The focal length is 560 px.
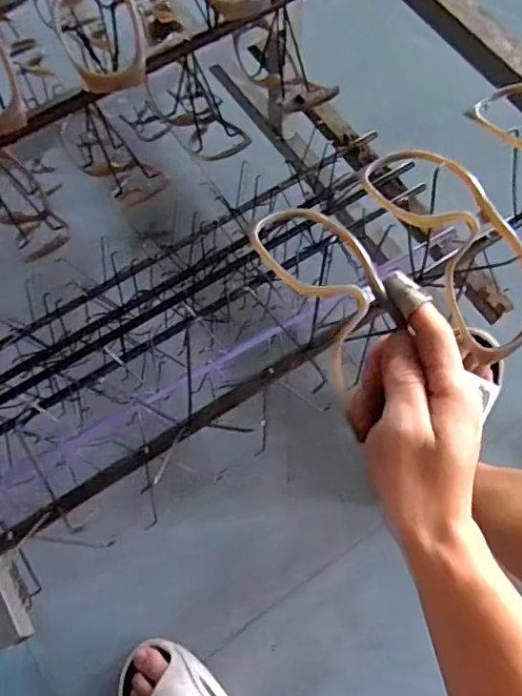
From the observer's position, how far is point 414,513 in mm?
283

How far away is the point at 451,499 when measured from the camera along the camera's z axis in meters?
0.284

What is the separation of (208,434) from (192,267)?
244mm

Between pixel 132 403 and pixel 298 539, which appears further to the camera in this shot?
pixel 298 539

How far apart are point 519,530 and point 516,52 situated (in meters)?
0.396

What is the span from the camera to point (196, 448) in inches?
30.67

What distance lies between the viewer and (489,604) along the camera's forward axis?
0.282m

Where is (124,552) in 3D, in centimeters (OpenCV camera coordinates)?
(-17.8, 26.6, 74.0)

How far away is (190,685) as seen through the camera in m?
0.644

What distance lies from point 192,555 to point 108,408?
0.794 feet

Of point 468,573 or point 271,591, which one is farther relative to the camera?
point 271,591

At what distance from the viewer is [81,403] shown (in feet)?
2.157

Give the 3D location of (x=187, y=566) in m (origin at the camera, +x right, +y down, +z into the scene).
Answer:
(-0.098, 0.290, 0.757)

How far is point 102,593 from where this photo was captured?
721mm

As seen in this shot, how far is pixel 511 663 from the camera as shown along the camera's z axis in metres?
0.281

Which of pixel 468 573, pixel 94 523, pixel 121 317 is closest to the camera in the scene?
pixel 468 573

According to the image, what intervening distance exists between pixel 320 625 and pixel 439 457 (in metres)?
0.545

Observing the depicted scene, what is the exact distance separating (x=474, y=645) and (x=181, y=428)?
19.8 cm

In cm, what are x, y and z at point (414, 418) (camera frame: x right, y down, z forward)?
(7.6, 3.4, 27.8)

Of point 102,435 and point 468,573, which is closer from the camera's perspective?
point 468,573

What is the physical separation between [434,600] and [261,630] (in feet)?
1.575

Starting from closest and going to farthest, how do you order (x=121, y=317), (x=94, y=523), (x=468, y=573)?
(x=468, y=573), (x=121, y=317), (x=94, y=523)

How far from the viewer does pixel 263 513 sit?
0.771 metres
